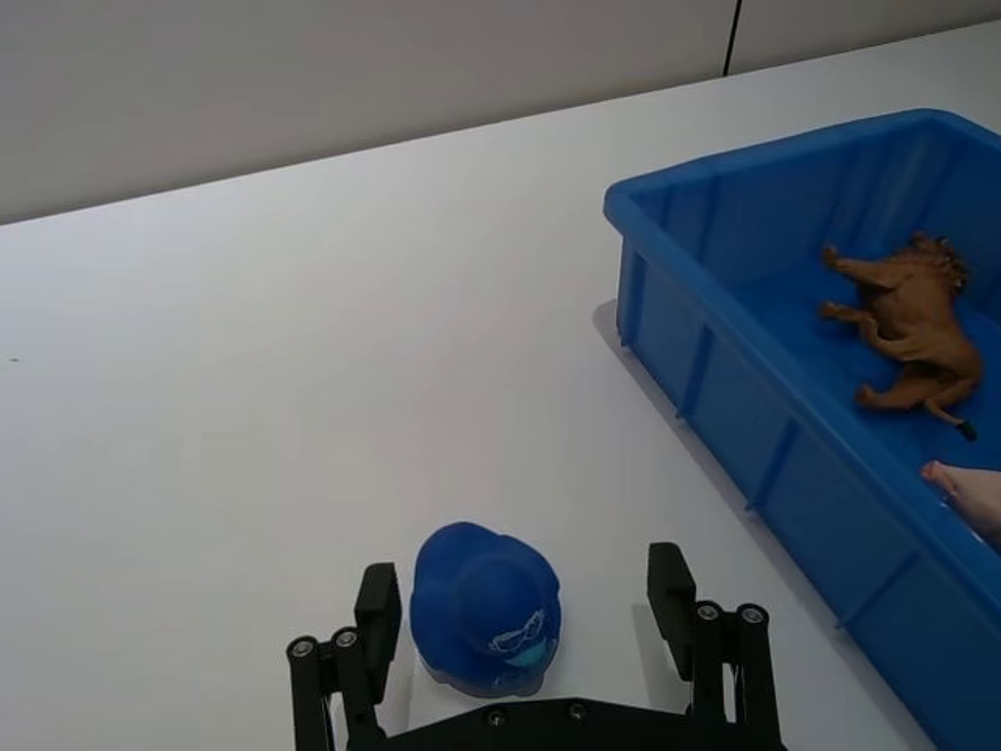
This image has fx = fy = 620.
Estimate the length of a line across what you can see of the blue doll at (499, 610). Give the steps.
Actual size ~ 4.3 cm
Edges: (409, 610), (560, 610)
Apparent size = 560 - 409 = 151 px
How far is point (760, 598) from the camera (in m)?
0.20
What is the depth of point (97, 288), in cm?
32.1
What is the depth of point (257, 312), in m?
0.31
